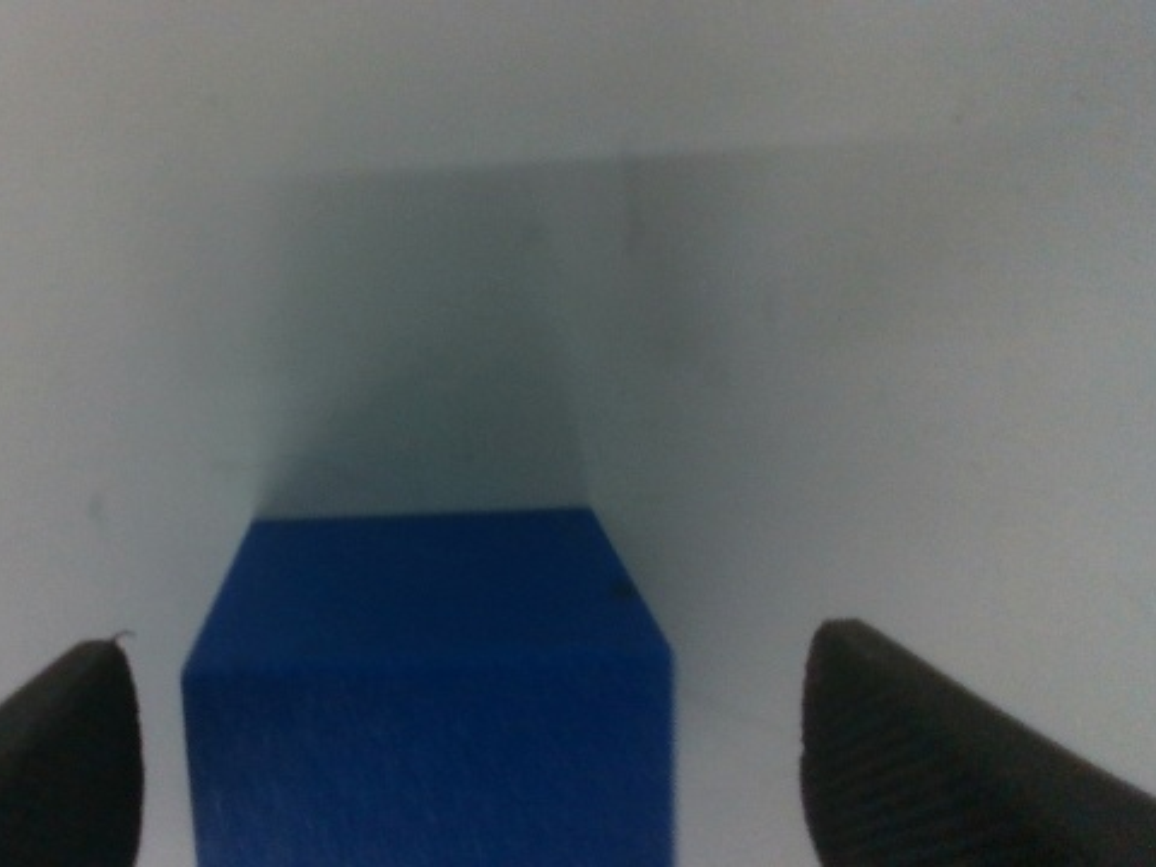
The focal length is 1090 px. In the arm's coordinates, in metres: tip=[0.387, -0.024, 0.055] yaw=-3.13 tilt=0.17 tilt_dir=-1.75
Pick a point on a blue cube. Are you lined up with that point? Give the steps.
Blue cube: pixel (432, 699)
Spot straight below the gripper: (479, 700)
Gap right in the image ≈ -0.005 m
Gap up in the image ≈ 0.003 m
Image right, in the arm's axes = (cos(yaw), sin(yaw)) = (cos(-3.13), sin(-3.13)) = (-1.000, -0.012)
Image up, in the arm's axes = (-sin(yaw), cos(yaw)) = (0.012, -1.000)
Move = gap right × image right + gap up × image up = -0.005 × (-1.000, -0.012) + 0.003 × (0.012, -1.000) = (0.005, -0.003) m
Goal = tip + move = (0.387, -0.024) + (0.005, -0.003) = (0.392, -0.027) m
Length of the move = √(0.005² + (-0.003)²) = 0.006 m
Lined up (within 0.02 m)? 0.006 < 0.02, so yes
